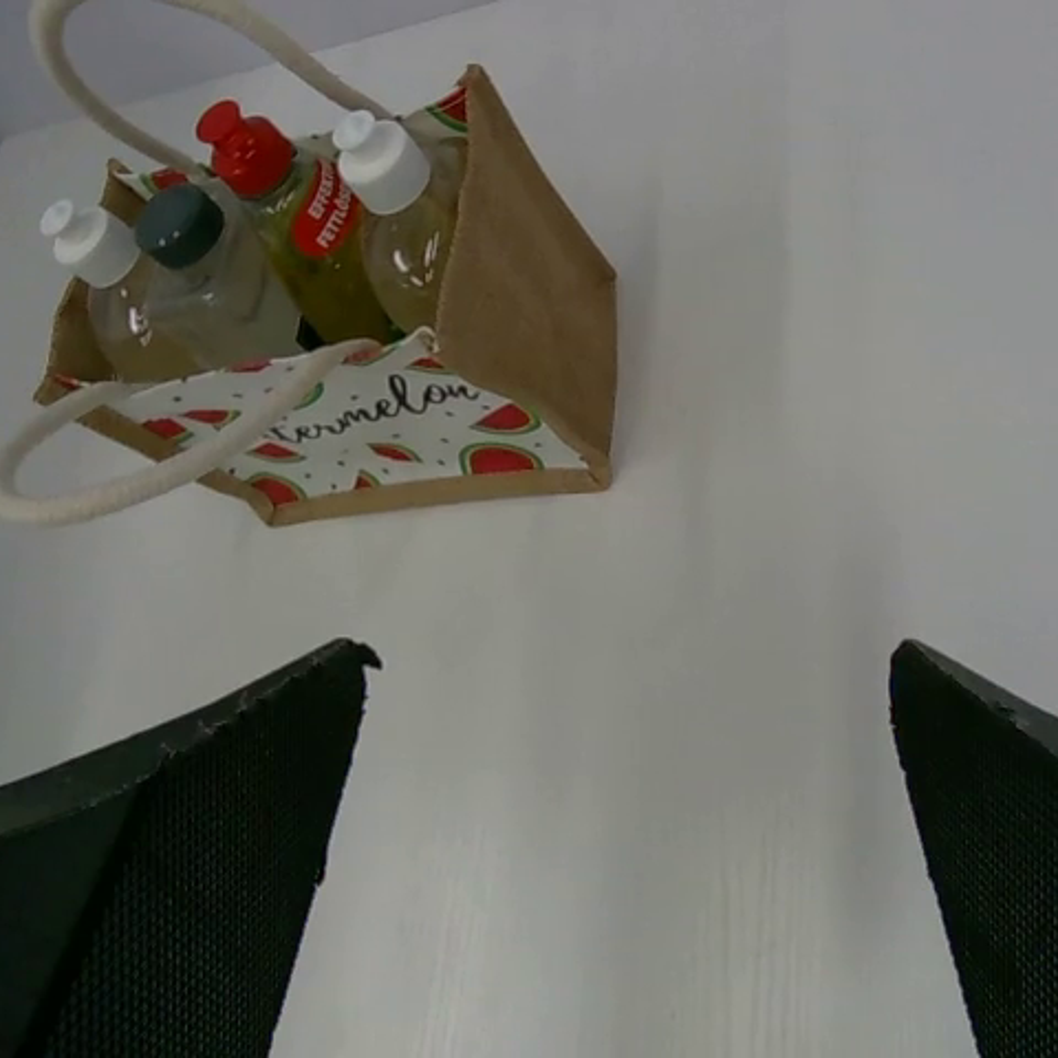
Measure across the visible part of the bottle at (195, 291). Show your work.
Actual size: about 5.6 cm
Opposite edges: (150, 317), (263, 253)
Size in pixels = sqrt((263 - 150)^2 + (317 - 253)^2) = 130 px
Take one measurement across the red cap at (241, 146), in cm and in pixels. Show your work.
Actual size: about 2.8 cm
Opposite edges: (216, 172), (267, 121)
Size in pixels = sqrt((267 - 216)^2 + (172 - 121)^2) = 72 px
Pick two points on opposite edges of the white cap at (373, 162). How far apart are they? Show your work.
Actual size: about 2.7 cm
Opposite edges: (349, 182), (406, 137)
Size in pixels = sqrt((406 - 349)^2 + (182 - 137)^2) = 73 px
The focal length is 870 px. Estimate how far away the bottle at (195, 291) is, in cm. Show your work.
Depth = focal length * actual size / size in pixels = 870 * 5.6 / 130 = 37.5 cm
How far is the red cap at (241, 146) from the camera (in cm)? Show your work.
Depth = focal length * actual size / size in pixels = 870 * 2.8 / 72 = 33.8 cm
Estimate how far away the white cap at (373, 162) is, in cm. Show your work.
Depth = focal length * actual size / size in pixels = 870 * 2.7 / 73 = 32.2 cm
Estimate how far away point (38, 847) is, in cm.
6.9
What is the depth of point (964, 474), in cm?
39.0
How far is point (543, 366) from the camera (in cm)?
40.5
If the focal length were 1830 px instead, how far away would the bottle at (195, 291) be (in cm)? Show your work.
Depth = focal length * actual size / size in pixels = 1830 * 5.6 / 130 = 78.8 cm
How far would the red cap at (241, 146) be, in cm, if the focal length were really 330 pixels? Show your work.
Depth = focal length * actual size / size in pixels = 330 * 2.8 / 72 = 12.8 cm
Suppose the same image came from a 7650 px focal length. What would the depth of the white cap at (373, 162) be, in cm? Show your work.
Depth = focal length * actual size / size in pixels = 7650 * 2.7 / 73 = 282.9 cm
